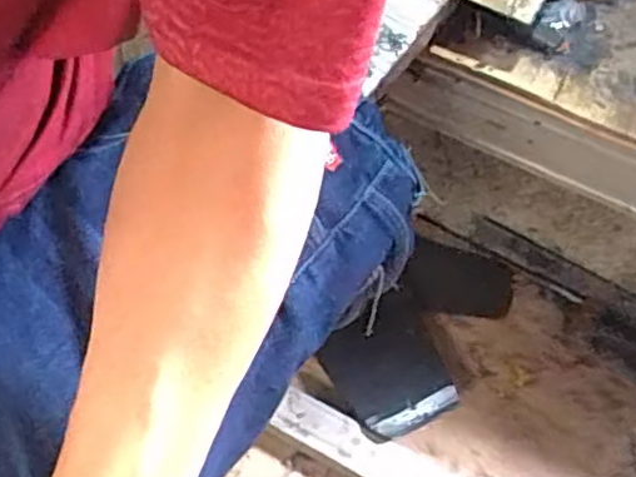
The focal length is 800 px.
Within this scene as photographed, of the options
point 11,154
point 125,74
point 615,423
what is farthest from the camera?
point 615,423

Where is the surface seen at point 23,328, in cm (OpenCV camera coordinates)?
(-14.7, 4.4, 40.4)

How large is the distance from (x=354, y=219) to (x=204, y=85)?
165 mm

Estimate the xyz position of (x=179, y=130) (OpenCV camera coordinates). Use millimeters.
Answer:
(-54, -42, 309)

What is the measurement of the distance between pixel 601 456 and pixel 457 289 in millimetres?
352

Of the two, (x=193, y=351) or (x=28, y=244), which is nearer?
(x=193, y=351)

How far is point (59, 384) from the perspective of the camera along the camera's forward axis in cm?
39.0

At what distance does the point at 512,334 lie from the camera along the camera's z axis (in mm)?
1406

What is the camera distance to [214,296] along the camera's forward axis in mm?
308

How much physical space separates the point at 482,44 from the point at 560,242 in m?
0.857

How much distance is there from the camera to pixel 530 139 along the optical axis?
0.633 m

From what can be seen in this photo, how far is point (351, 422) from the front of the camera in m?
1.262

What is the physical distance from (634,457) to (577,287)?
28.0 centimetres

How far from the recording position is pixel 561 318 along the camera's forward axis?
1.384 m

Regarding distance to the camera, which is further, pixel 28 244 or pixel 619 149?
pixel 619 149

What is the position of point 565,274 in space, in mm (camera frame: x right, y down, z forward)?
(426, 60, 1400)

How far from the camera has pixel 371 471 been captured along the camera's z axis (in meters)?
1.247

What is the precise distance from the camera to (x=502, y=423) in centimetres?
133.0

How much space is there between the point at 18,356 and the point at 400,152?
9.47 inches

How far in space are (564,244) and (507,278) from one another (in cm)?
11.3

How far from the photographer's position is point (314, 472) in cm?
125.3

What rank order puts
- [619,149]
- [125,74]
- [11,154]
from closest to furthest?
[11,154]
[125,74]
[619,149]
